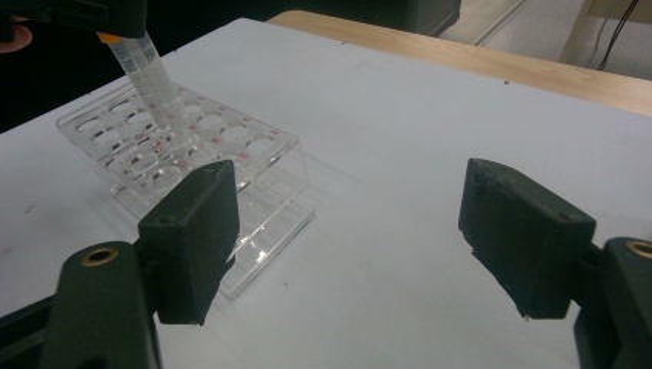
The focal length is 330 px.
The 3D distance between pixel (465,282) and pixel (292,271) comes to 10.3 centimeters.
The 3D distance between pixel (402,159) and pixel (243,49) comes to 28.3 centimeters.
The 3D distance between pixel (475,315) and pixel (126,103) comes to 26.6 centimeters.
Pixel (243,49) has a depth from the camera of 43.4 centimeters.
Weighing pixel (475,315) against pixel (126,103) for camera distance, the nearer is pixel (475,315).
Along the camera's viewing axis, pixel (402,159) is 26.8 centimeters out.
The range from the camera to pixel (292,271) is 20.9 centimeters.
